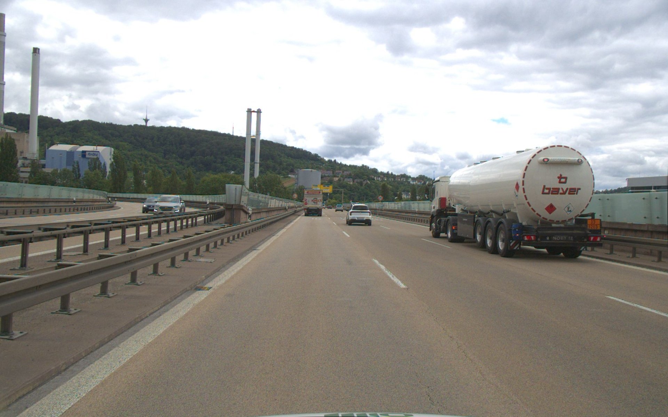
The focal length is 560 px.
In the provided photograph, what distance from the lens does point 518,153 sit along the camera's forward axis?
1919 cm

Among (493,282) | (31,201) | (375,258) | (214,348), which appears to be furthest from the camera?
(31,201)

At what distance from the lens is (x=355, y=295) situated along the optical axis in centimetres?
969

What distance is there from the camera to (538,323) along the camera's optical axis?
750 cm

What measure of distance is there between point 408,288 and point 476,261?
20.5ft

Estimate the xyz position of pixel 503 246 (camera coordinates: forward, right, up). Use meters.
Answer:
(18.28, 5.36, -1.29)

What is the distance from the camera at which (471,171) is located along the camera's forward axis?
77.1 ft

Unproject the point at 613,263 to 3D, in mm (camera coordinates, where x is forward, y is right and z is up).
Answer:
(16239, 7923, -1612)

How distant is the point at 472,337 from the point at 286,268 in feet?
25.0

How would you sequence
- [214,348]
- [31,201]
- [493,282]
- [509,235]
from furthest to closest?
1. [31,201]
2. [509,235]
3. [493,282]
4. [214,348]

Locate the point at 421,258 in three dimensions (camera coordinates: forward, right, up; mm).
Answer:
(16754, 2462, -1522)

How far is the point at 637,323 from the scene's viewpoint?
7644mm

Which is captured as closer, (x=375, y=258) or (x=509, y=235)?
(x=375, y=258)

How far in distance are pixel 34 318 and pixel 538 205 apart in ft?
44.4

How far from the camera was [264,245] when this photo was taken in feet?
69.8

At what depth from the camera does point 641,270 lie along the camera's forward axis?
14449 millimetres

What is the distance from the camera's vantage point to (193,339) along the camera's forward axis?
6.43 m

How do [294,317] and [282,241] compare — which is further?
[282,241]

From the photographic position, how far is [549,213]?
1629 cm

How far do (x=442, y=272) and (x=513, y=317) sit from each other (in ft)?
16.8

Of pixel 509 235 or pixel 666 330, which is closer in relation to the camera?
pixel 666 330

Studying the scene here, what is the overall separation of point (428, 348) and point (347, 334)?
3.65ft

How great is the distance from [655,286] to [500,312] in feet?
17.5
